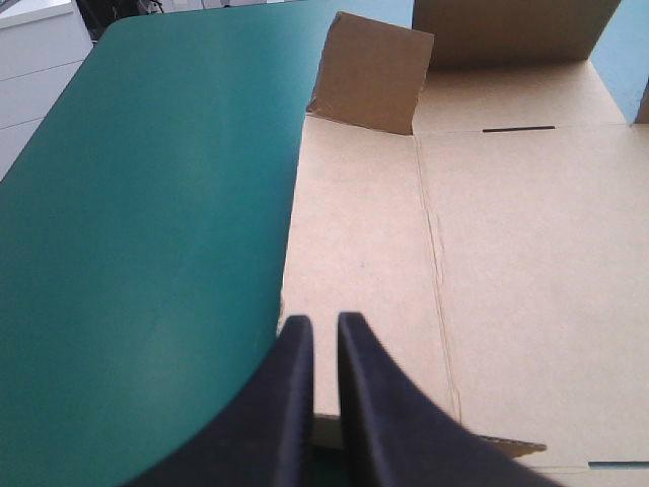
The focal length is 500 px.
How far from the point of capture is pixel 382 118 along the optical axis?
43.4 centimetres

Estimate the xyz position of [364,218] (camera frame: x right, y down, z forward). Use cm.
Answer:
(3.2, 0.0, 36.2)

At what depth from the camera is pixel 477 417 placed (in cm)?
25.5

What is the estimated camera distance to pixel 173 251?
35.2 cm

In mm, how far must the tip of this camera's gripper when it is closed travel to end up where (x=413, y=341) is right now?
179

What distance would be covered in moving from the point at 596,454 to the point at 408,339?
0.337 ft

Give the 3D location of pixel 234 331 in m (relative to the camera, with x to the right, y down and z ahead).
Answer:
(-0.051, 0.068, 0.301)

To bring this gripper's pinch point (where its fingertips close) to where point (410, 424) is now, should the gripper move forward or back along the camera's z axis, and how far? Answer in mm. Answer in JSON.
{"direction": "back", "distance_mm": 48}

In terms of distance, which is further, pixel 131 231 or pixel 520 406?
pixel 131 231

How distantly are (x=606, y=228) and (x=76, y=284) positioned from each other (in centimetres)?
35.9

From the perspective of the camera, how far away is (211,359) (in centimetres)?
28.8

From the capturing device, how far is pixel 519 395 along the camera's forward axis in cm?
26.2

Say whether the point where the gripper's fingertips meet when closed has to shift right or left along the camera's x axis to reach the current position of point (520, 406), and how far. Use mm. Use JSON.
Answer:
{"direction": "right", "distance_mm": 100}

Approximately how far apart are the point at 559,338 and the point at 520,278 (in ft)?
0.146

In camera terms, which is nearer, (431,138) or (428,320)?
(428,320)

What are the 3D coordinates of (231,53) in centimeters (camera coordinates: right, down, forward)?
(-10.1, -18.9, 57.4)

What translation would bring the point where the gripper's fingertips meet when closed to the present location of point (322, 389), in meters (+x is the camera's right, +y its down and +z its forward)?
(0.000, 0.060, 0.150)

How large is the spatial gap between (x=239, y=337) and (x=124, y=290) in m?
0.090

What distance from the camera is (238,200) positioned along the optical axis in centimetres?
38.8

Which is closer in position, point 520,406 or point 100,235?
point 520,406

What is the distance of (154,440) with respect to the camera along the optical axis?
0.257 m

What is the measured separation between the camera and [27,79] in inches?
57.99

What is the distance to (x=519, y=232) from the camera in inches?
13.58

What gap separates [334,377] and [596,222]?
214 mm

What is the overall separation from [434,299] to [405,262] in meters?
0.034
